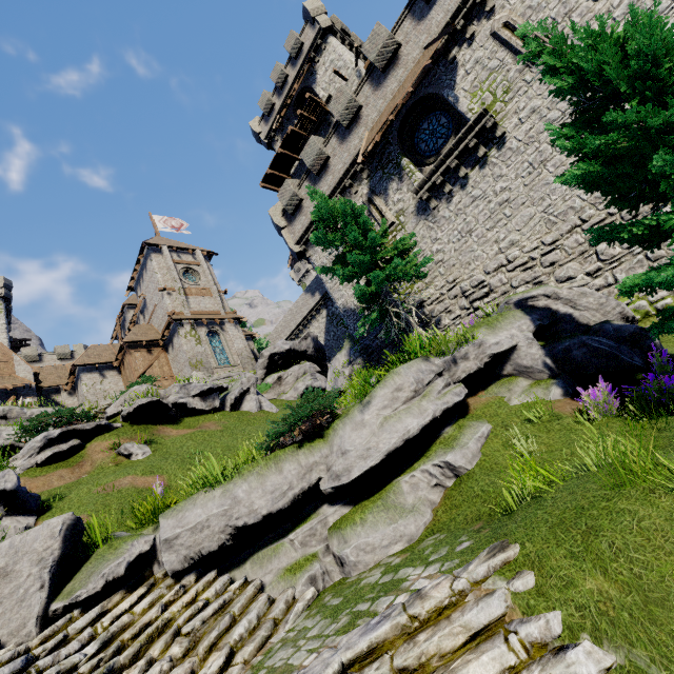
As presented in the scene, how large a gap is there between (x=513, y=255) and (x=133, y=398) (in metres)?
17.3

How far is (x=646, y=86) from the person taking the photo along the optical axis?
4.82 metres

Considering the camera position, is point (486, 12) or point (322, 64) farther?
point (322, 64)

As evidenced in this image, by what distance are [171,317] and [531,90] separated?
90.5 ft

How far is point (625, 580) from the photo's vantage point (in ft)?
9.01

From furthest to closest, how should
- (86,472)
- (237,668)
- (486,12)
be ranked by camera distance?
(486,12)
(86,472)
(237,668)

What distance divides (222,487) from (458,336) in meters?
6.43

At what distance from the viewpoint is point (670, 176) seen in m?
5.07

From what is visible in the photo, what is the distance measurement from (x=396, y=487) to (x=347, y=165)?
56.9 feet

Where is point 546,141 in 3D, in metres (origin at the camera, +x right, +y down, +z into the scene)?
(7.89, -7.37, 12.72)

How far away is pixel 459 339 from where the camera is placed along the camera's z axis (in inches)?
347

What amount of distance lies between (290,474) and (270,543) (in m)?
1.46

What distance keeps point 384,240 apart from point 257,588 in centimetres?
1281

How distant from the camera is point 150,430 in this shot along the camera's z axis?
578 inches

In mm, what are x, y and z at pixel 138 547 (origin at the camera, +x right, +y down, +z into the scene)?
(-3808, 4030, 6465)

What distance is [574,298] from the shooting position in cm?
901

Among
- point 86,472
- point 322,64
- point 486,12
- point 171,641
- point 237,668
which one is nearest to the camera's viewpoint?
point 237,668

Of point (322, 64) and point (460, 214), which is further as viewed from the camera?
point (322, 64)

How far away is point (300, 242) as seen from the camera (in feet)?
71.8

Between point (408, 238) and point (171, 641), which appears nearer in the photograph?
point (171, 641)

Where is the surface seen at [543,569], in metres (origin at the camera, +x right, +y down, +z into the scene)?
(1.96, 2.20, 3.20)

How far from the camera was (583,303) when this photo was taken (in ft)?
29.2

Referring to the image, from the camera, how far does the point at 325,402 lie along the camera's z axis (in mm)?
7609
